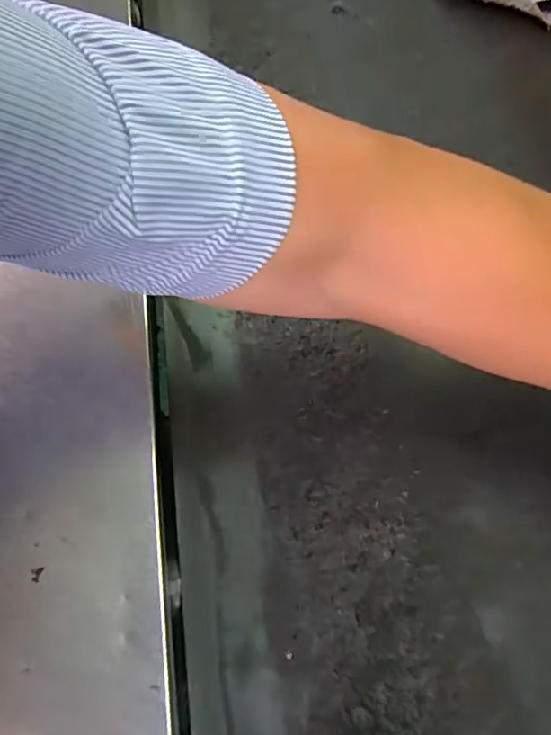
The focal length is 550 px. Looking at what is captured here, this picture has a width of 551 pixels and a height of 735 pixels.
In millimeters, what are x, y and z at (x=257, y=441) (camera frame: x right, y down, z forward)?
(-10, 44, 330)

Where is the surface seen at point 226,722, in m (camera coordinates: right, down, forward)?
(-0.023, 0.173, 0.271)

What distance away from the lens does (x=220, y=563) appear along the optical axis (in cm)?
30.0

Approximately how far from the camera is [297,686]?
0.278 meters

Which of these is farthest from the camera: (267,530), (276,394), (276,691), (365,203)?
(276,394)

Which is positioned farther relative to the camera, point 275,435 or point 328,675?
point 275,435

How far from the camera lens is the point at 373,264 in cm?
21.5

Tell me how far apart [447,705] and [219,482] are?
162mm

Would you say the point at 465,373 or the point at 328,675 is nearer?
the point at 328,675

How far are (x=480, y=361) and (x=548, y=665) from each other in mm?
165

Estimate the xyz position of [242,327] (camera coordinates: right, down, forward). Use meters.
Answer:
(-0.021, -0.027, 0.364)

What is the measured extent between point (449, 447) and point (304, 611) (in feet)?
0.419

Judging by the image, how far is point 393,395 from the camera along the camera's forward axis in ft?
1.127

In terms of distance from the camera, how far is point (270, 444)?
1.080 feet

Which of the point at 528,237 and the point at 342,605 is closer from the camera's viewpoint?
the point at 528,237

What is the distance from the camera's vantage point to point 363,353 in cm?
35.7

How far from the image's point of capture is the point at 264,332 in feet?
1.192

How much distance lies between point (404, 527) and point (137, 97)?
9.89 inches

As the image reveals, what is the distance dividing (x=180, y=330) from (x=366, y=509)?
0.529 feet

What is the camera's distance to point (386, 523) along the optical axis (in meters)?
0.310

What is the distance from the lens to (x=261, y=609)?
29.0 cm

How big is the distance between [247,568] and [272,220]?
0.190 m

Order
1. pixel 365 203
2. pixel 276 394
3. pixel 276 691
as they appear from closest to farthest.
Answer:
pixel 365 203
pixel 276 691
pixel 276 394
